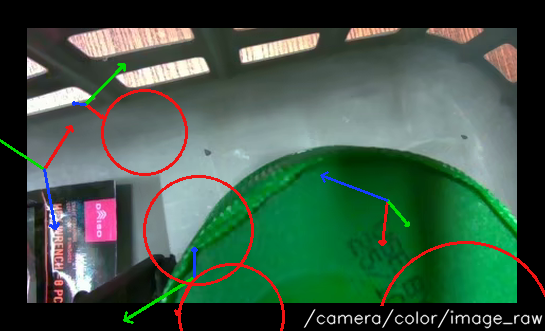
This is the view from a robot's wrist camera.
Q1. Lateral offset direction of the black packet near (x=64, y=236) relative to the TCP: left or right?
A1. left

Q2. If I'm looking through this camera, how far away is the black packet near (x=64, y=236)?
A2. approx. 115 millimetres

